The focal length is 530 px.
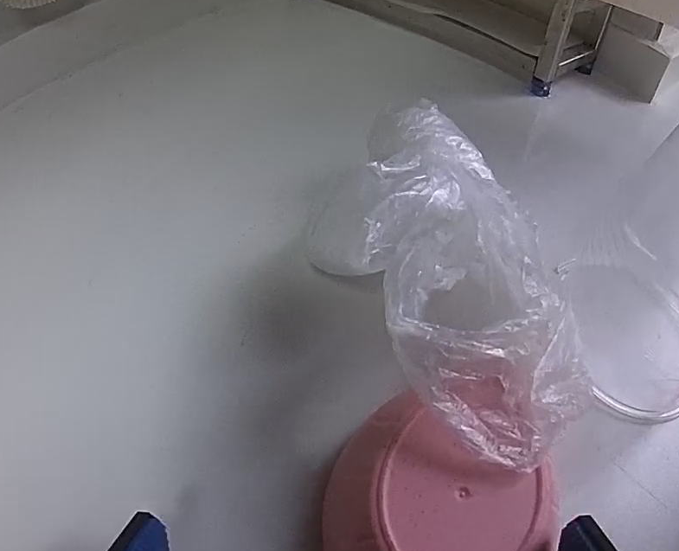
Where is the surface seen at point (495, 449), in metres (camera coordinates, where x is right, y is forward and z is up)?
(0.035, 0.111, -0.038)

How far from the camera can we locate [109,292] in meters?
0.171

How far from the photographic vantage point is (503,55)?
29.1 centimetres

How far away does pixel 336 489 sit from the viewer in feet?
0.395

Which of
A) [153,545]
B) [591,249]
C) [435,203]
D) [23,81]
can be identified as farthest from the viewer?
[23,81]

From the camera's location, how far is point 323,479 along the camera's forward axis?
0.132 meters

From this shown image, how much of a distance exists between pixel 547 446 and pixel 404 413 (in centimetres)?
3.6

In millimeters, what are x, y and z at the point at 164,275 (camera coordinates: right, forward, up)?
(-60, 177, 1)

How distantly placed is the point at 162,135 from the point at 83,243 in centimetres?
7.3

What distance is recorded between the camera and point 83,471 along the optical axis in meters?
0.128

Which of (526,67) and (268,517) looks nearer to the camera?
(268,517)

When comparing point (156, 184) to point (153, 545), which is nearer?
point (153, 545)

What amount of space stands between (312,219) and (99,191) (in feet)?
0.303

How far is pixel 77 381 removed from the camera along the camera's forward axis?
147 mm

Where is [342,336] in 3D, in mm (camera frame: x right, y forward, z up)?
(1, 163, -19)

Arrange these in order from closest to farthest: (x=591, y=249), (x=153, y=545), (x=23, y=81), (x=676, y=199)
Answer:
(x=153, y=545) < (x=676, y=199) < (x=591, y=249) < (x=23, y=81)

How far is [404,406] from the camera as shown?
0.407 feet

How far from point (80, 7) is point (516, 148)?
26.6cm

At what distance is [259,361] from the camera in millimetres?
155

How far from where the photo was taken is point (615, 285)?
7.32 inches

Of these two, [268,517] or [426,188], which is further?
[426,188]

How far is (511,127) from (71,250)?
0.210 m
